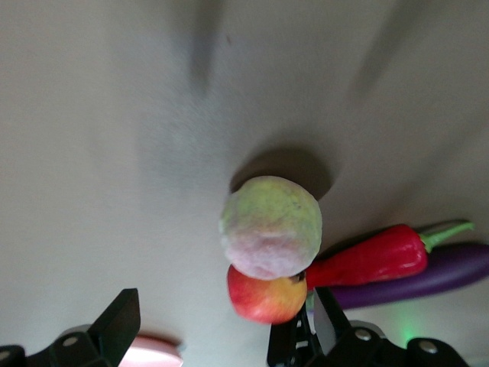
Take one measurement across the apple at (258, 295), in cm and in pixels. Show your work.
Actual size ≈ 7.2 cm
Edges: (229, 291), (302, 303)
Size in pixels = √((302 − 229)² + (303 − 291)²) = 74 px
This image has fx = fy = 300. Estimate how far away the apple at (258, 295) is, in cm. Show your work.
Depth = focal length × actual size / size in pixels = 300 × 7.2 / 74 = 29.2 cm
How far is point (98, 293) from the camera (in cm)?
42.4
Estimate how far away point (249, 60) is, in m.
0.165
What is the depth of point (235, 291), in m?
0.278
